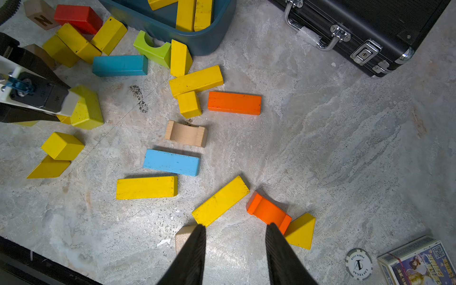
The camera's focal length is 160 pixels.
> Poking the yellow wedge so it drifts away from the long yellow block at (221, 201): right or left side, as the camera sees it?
Left
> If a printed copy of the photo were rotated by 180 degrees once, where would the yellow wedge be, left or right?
Left
